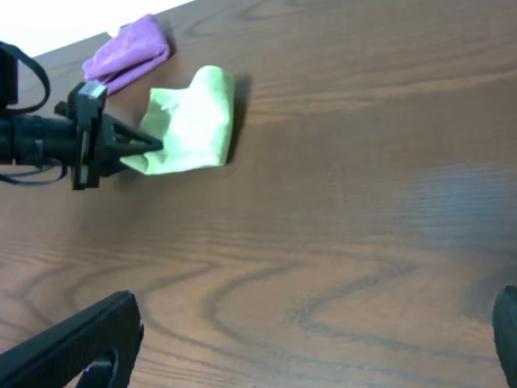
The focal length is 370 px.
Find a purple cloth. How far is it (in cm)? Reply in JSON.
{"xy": [136, 51], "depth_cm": 60.7}
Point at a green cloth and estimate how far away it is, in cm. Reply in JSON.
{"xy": [189, 116], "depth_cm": 45.2}
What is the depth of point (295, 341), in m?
0.301
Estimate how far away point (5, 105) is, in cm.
37.4
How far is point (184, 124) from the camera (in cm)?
45.0
